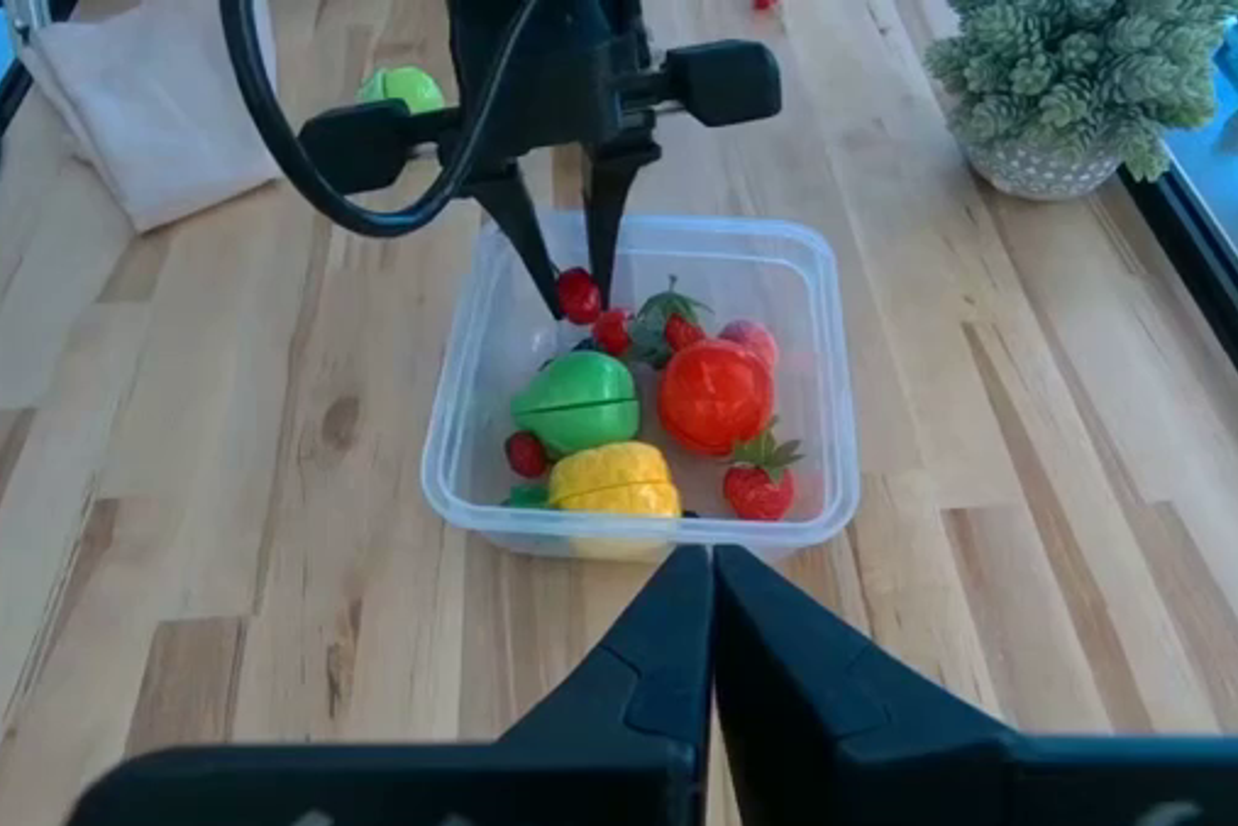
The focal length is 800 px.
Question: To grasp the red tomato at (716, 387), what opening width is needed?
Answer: About 52 mm, judging by the image.

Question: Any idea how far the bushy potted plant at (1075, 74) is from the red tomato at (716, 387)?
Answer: They're about 253 mm apart.

